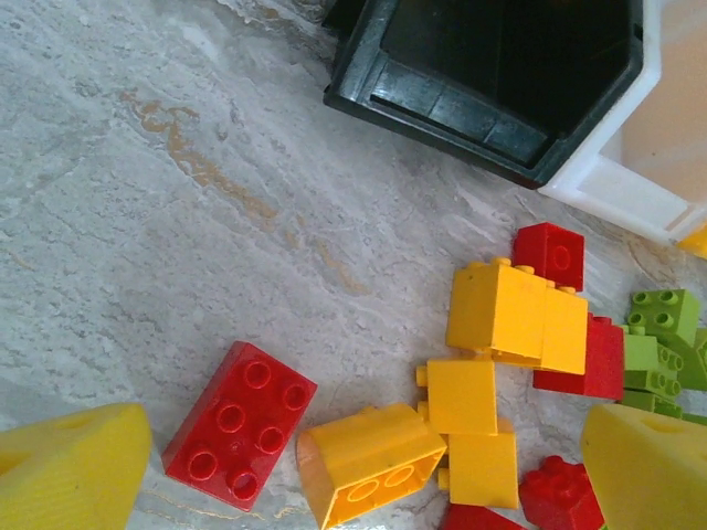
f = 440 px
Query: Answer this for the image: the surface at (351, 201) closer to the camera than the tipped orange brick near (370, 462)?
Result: no
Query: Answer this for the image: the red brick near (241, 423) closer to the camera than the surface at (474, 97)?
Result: yes
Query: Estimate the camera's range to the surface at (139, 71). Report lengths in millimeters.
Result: about 162mm
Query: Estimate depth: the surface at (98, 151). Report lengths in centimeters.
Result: about 15.3cm
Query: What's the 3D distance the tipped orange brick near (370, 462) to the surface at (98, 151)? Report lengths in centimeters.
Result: about 14.6cm
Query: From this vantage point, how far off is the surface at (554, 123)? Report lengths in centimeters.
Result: about 20.7cm
